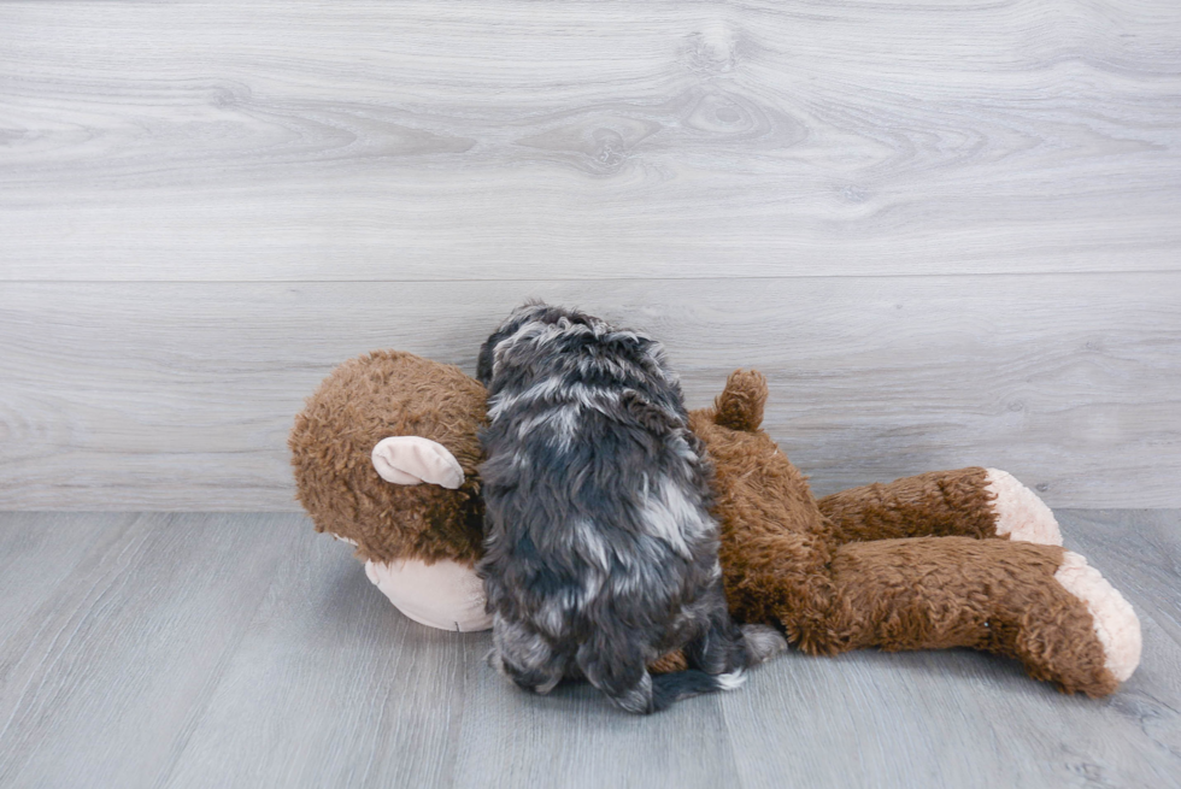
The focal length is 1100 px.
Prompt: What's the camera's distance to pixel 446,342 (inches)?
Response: Around 35.0 in.

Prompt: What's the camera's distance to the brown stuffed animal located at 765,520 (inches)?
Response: Around 30.1 in.

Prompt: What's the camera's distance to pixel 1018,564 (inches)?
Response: Around 28.9 in.

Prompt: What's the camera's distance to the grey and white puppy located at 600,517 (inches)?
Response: Around 26.4 in.

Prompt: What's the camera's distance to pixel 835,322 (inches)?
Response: Around 35.1 in.

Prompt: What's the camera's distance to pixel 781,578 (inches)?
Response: Around 29.3 in.

